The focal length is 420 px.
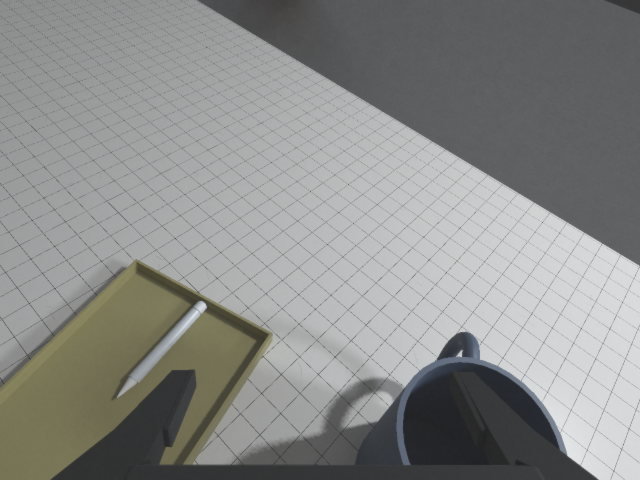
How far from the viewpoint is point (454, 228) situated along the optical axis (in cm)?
42.8

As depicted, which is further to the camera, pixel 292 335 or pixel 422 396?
pixel 292 335

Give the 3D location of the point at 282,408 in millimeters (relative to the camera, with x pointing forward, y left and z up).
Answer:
(296, 27, -120)

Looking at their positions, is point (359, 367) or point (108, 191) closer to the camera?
point (359, 367)

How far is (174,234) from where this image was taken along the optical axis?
14.98 inches

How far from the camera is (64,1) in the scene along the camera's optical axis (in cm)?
62.7

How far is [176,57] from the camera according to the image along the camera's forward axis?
56.7 cm

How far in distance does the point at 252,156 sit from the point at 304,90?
0.15m

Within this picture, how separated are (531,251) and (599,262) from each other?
7.1cm

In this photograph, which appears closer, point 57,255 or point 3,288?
point 3,288

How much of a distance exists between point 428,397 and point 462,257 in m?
0.18

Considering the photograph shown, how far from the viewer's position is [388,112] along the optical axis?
83.52 inches

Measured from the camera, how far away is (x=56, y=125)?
1.486ft

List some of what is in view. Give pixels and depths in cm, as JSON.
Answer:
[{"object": "mug", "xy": [441, 417], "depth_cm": 28.2}, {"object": "pen", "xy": [163, 346], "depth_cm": 30.2}, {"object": "tray", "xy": [103, 360], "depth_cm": 29.9}]

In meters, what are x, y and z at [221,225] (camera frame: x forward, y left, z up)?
(0.394, 0.093, 0.014)

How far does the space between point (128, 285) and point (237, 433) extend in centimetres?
14.9

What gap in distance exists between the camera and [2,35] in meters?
0.55

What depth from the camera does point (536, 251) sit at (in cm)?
42.2
